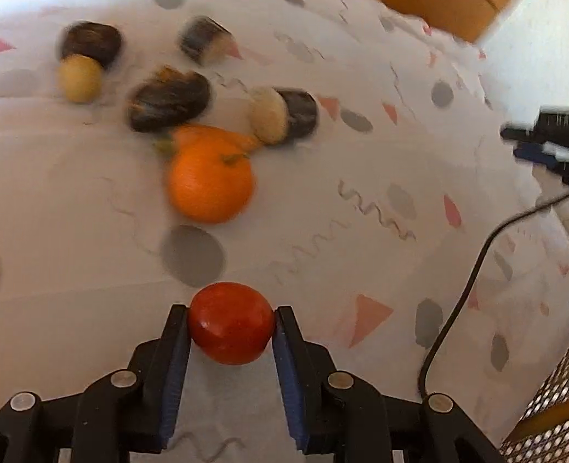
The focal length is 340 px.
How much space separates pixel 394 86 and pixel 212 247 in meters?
0.287

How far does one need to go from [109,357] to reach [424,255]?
20.3 centimetres

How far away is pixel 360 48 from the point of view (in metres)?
0.311

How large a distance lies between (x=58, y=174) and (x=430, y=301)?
0.228m

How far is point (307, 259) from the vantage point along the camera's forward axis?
0.578ft

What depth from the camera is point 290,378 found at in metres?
0.083

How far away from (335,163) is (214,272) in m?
0.120

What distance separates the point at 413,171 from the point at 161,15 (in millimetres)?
250

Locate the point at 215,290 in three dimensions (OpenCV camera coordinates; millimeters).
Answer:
(-23, 20, 110)

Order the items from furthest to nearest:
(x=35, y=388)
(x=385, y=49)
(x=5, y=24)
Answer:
(x=385, y=49) → (x=5, y=24) → (x=35, y=388)

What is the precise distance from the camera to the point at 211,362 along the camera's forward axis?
128 mm

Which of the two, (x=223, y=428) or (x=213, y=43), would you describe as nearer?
(x=223, y=428)

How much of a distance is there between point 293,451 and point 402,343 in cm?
8.8

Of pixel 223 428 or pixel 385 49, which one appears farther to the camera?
pixel 385 49

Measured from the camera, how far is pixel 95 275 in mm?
122

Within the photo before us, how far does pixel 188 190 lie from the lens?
137 millimetres

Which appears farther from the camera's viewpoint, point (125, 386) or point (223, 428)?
point (223, 428)

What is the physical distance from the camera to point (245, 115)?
0.210 meters

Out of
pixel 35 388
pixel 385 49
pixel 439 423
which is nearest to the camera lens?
pixel 439 423

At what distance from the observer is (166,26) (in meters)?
0.225

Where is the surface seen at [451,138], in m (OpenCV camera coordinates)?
(0.199, -0.105, 0.348)

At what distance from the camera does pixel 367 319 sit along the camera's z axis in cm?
17.5

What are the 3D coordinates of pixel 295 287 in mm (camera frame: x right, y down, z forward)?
(6, 27, 164)
